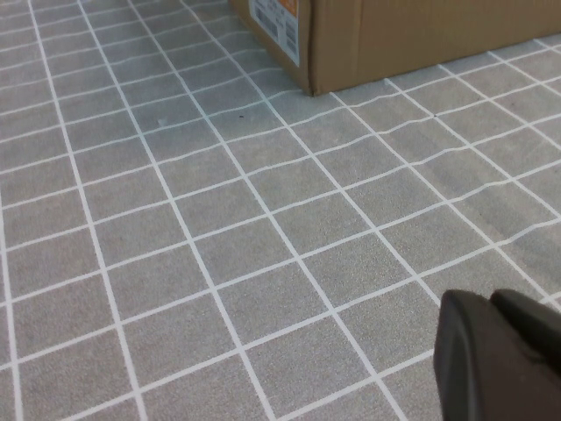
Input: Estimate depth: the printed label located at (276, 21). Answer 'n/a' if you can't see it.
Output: Around 41.1 centimetres.
